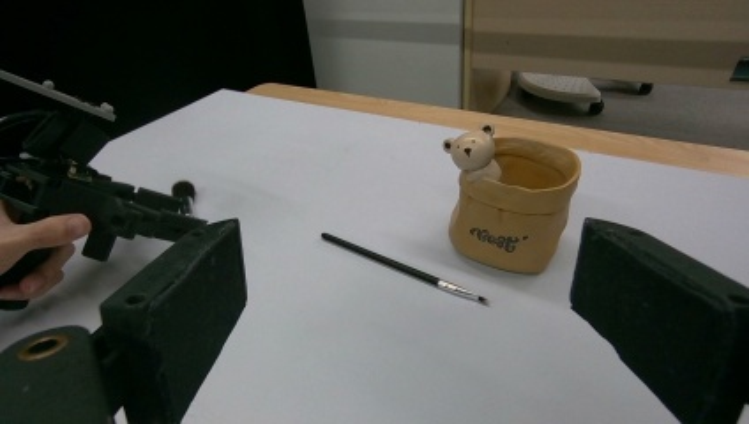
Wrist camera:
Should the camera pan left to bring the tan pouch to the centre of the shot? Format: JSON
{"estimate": "no"}
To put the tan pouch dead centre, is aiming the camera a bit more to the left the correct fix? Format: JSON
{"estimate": "no"}
